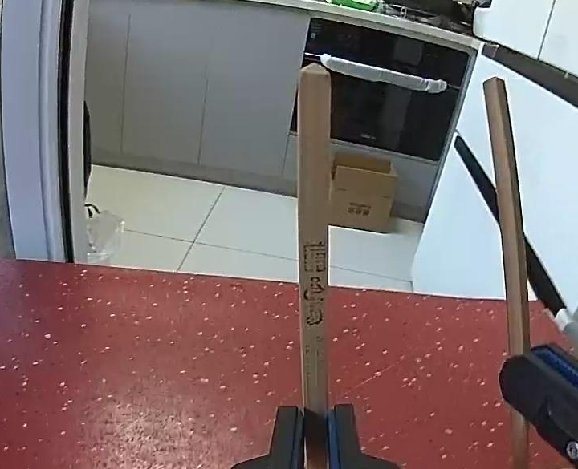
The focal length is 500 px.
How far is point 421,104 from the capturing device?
1.739 m

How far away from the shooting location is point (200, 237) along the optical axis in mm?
1618

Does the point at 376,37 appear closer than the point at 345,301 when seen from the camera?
No

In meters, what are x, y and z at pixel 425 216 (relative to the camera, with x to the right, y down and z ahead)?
(0.542, -0.080, 1.937)

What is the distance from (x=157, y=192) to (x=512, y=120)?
1339 millimetres

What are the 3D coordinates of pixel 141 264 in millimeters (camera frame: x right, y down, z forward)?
(-442, 83, 1445)

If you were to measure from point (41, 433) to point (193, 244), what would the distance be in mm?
1304

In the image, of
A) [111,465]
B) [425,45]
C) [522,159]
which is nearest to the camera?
[111,465]

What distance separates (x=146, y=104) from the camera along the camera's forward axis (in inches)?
72.54

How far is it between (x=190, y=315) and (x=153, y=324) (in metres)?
0.034

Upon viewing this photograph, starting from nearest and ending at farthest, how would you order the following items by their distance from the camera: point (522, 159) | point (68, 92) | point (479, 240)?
point (68, 92)
point (522, 159)
point (479, 240)

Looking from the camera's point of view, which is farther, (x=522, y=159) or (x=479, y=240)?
(x=479, y=240)

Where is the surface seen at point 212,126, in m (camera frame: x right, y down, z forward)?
(-0.294, -0.418, 1.862)

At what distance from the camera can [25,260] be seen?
46.0 centimetres

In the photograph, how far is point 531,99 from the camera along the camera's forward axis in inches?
32.12

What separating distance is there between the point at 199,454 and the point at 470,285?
2.670 feet

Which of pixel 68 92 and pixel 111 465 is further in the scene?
pixel 68 92

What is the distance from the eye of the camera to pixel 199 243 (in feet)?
5.207

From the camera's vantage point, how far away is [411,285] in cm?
155.3

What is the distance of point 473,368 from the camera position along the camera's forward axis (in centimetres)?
41.6

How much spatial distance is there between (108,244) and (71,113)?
0.340 metres

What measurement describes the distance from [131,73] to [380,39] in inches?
36.74

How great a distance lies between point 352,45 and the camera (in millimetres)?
1668
